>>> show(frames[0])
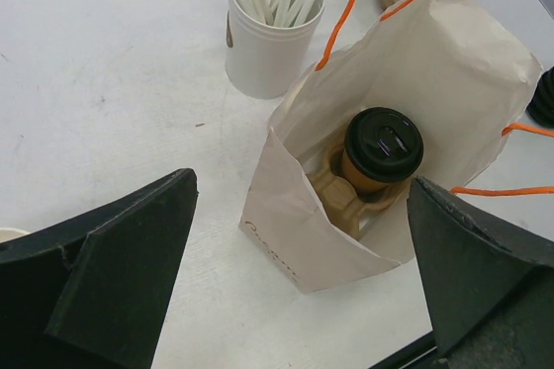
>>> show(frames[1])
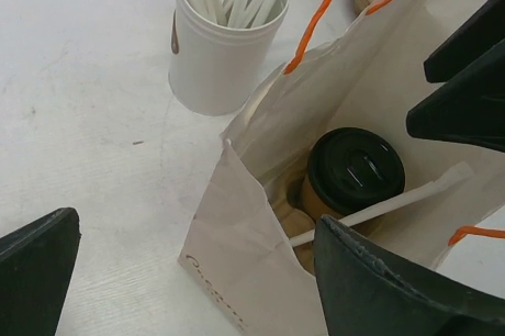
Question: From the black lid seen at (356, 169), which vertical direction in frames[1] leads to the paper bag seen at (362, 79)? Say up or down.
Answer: Up

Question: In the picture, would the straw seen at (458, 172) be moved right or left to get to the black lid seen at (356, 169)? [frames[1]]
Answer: Left

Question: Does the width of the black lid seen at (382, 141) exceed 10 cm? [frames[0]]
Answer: No

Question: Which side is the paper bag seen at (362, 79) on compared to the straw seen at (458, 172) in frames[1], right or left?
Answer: Left

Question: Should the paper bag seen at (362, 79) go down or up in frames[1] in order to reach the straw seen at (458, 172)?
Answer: Down

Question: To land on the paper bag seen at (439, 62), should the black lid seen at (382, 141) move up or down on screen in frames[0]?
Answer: Up

